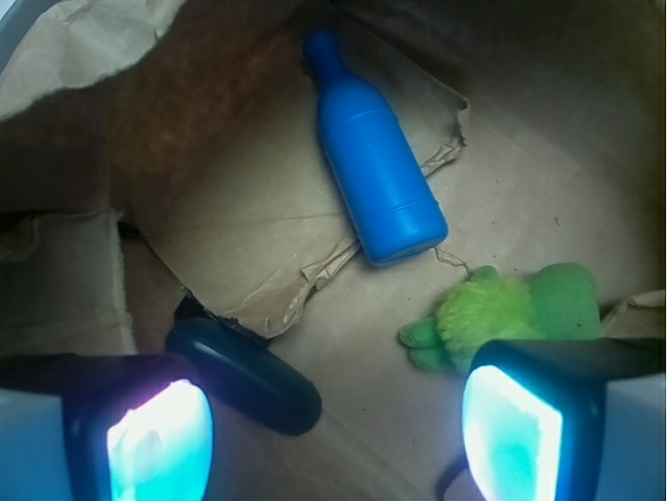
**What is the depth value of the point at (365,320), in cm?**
16 centimeters.

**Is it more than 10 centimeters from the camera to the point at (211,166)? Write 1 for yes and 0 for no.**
1

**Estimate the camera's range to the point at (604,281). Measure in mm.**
147 millimeters.

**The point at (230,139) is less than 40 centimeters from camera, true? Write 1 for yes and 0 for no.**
1

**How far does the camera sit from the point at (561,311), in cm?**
12 centimeters.

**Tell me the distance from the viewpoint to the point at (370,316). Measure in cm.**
16 centimeters.

